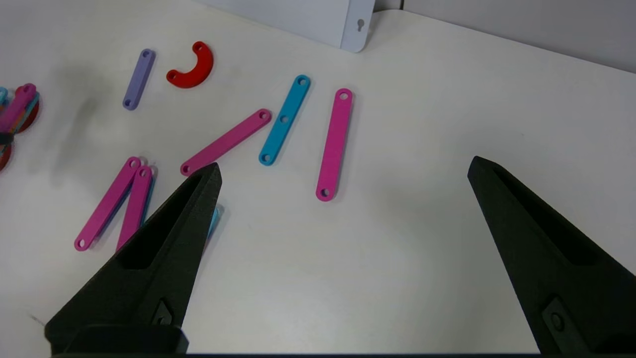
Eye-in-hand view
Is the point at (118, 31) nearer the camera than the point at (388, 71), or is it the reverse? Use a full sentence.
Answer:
From the camera's viewpoint, the closer of the point at (118, 31) and the point at (388, 71) is the point at (388, 71).
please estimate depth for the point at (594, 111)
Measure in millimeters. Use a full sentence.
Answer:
The depth of the point at (594, 111) is 337 mm.
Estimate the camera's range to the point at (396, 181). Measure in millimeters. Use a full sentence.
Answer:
The distance between the lens and the point at (396, 181) is 354 mm.
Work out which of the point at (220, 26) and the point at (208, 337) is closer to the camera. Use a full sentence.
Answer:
Between the point at (220, 26) and the point at (208, 337), the one closer to the camera is the point at (208, 337).
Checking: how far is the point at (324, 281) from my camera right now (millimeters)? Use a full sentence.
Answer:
The camera is separated from the point at (324, 281) by 343 mm.
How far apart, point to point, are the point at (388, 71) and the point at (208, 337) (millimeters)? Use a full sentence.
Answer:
From the point at (388, 71) to the point at (208, 337) it is 363 mm.
